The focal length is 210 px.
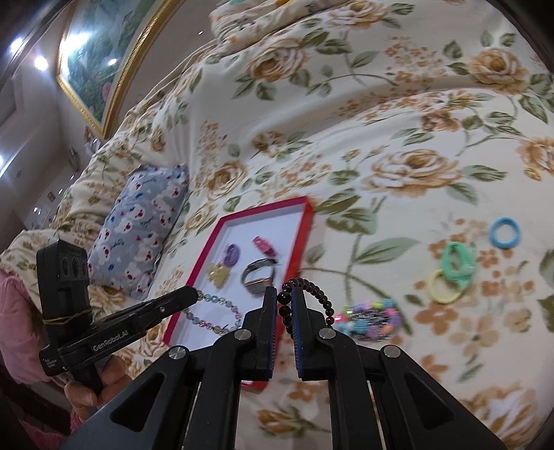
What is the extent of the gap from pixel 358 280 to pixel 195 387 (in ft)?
0.671

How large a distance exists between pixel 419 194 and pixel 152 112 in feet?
3.721

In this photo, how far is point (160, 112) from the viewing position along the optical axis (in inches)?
27.30

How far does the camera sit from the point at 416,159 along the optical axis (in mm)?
270

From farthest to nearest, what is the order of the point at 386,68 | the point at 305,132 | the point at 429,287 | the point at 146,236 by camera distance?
the point at 146,236, the point at 305,132, the point at 386,68, the point at 429,287

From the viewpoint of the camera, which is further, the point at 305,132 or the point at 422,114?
the point at 305,132

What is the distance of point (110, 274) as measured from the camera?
21.67 inches

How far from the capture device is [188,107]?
1.899 feet

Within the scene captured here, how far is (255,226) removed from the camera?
411 millimetres

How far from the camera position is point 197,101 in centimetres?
55.1

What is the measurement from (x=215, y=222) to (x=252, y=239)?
223 millimetres

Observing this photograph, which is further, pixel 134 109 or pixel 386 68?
pixel 134 109

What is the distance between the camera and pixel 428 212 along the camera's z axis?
0.705 feet

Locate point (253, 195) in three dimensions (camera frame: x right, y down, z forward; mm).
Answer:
(-70, -106, 530)

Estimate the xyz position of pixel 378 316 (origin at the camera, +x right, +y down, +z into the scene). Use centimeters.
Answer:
(9.2, 7.5, 17.7)

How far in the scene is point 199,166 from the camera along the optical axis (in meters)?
0.707

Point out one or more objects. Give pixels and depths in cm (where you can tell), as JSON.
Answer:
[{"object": "blue hair tie", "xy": [505, 233]}, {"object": "blue patterned pillow", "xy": [139, 222], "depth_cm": 63.7}, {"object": "watch", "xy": [258, 277]}, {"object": "multicolour bead bracelet", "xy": [371, 318]}, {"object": "dark bead bracelet", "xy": [312, 294]}, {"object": "red-rimmed tray", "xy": [308, 222], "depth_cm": 33.1}]

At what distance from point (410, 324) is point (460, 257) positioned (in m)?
0.084
